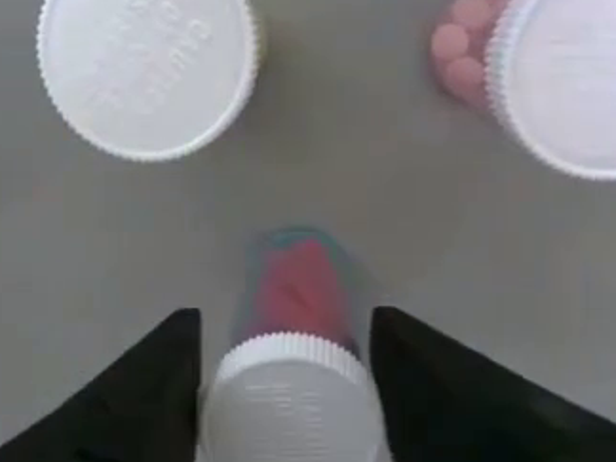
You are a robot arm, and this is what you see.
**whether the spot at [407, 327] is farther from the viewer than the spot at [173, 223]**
no

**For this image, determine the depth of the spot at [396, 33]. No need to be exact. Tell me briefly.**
The spot at [396, 33] sits 130 mm from the camera.

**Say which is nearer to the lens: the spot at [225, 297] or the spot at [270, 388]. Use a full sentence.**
Of the spot at [270, 388] and the spot at [225, 297], the one nearer the lens is the spot at [270, 388].

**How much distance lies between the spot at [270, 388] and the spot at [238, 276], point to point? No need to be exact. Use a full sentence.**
The segment joining the spot at [270, 388] and the spot at [238, 276] has a length of 66 mm.

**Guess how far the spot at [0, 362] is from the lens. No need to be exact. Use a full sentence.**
Seen from the camera, the spot at [0, 362] lies at a depth of 155 mm.

